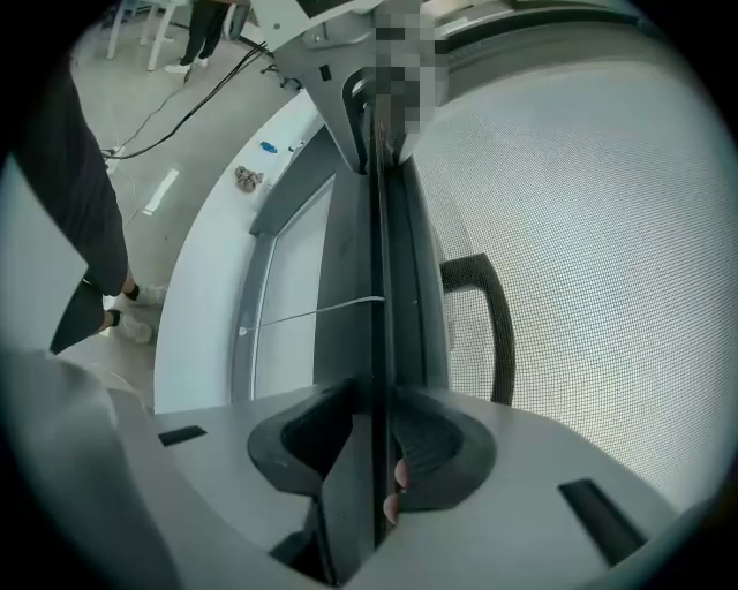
1. Find the distance between point 329,295 and the camera. I need it in millimeters.
153 millimetres
2. Find the distance between point 278,246 and the camera. I need it in millimeters.
652 millimetres
3. Find the distance between point 422,257 and the camera. I need it in millimeters.
115 millimetres
4. Find the distance between point 392,387 and the camera. I need it in millimeters.
103 millimetres
5. Find the distance between point 384,296 and the camera. I need it in millimeters.
117 millimetres
6. Find the distance between point 352,383 and the camera. I need it in millimeters.
115 millimetres
